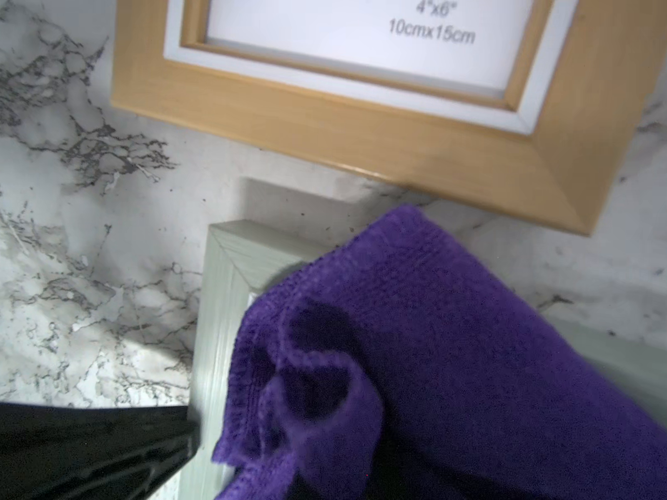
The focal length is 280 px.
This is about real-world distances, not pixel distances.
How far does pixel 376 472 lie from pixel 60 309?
0.177 m

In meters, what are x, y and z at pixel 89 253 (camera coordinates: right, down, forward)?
(-0.116, 0.001, 0.142)

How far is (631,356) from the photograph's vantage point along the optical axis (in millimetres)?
71

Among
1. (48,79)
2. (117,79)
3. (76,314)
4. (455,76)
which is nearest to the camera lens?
(455,76)

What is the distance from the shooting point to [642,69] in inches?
2.04

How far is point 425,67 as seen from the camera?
0.071 m

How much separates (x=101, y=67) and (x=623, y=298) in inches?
7.86

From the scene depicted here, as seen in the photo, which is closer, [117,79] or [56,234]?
[117,79]

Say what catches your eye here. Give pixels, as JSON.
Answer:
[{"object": "cloth", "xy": [457, 347]}]

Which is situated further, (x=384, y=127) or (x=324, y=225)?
(x=324, y=225)

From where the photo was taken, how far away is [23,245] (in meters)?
0.157

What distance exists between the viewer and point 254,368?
90 mm

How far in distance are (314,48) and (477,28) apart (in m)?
0.043

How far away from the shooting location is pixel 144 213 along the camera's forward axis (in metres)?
0.126

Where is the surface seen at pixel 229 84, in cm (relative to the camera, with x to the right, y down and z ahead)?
(-3.0, -4.5, 8.3)

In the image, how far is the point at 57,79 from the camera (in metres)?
0.129

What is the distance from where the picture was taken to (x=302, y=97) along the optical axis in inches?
3.00

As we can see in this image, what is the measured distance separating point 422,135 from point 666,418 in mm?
95
